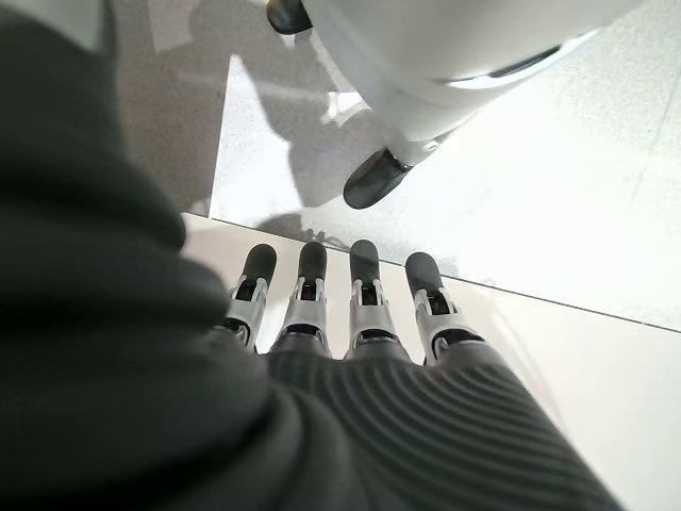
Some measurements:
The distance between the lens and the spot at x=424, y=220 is 57 cm.
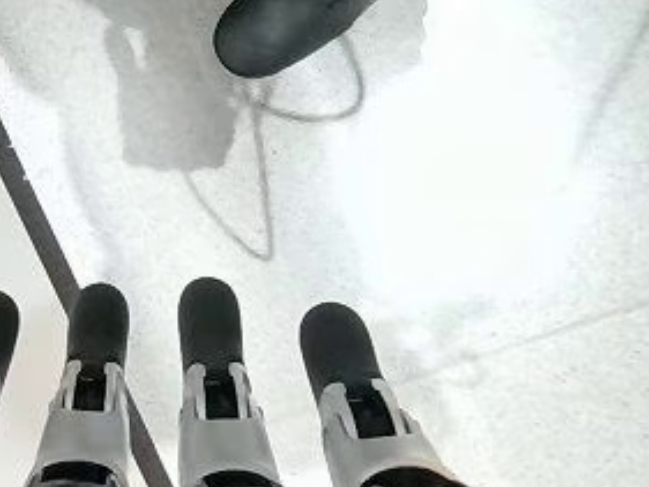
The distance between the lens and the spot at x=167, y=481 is 57 cm.
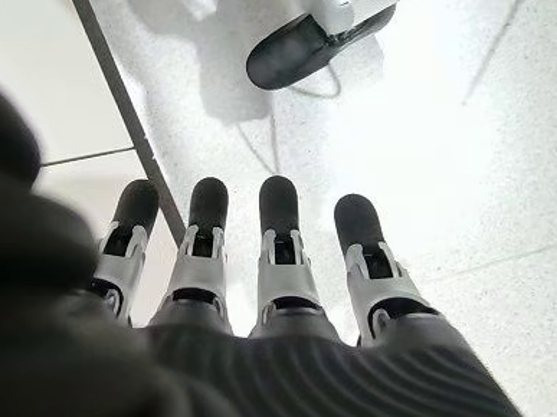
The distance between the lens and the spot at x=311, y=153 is 59 cm.
